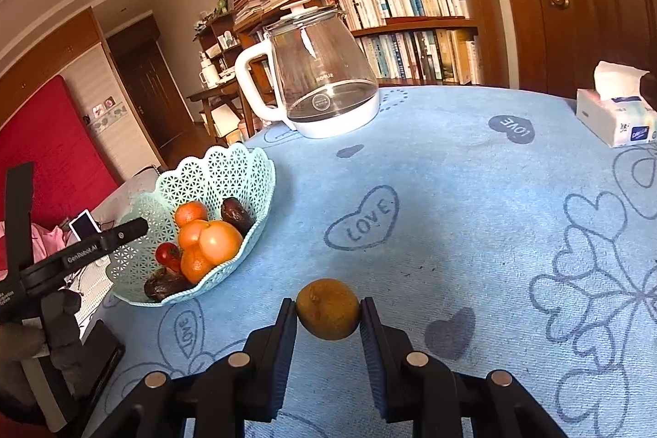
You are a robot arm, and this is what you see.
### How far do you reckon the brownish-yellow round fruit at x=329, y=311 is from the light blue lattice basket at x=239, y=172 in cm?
Approx. 25.4 centimeters

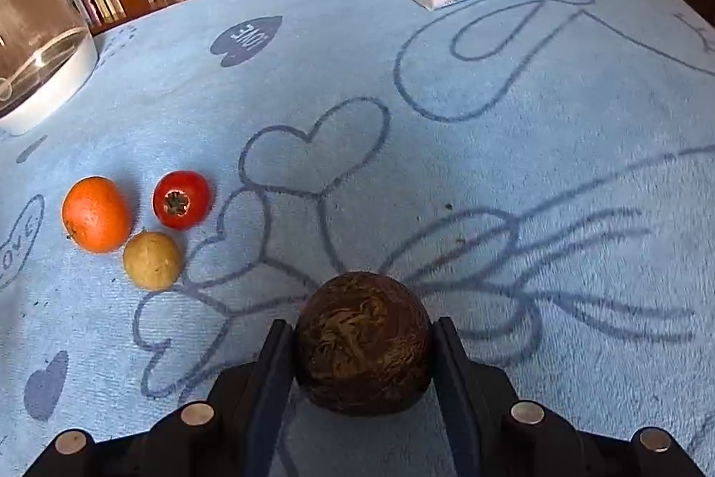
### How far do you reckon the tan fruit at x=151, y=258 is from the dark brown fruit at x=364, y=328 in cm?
Approx. 10.7 centimeters

